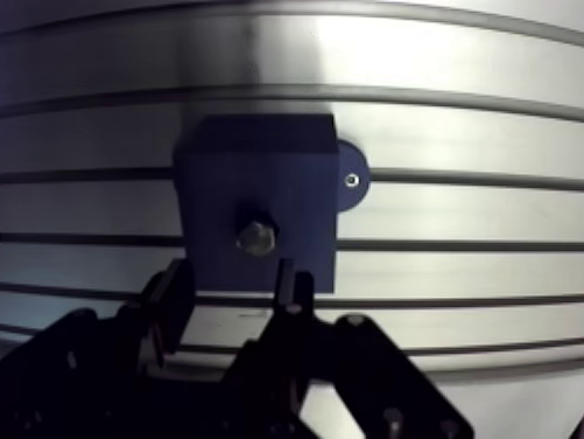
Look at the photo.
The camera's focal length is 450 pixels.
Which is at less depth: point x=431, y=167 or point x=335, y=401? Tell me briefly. The closer one is point x=431, y=167.
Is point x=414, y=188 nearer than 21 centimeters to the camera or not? no
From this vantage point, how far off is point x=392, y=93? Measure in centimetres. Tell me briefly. 25.1 centimeters, roughly.
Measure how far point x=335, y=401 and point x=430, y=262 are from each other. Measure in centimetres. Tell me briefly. About 14.8 centimeters, straight-line.
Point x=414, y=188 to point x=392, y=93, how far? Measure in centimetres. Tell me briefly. That's roughly 6.1 centimeters.
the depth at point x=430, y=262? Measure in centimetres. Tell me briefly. I'd estimate 29.7 centimeters.
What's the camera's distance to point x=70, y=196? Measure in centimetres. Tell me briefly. Close to 28.5 centimeters.
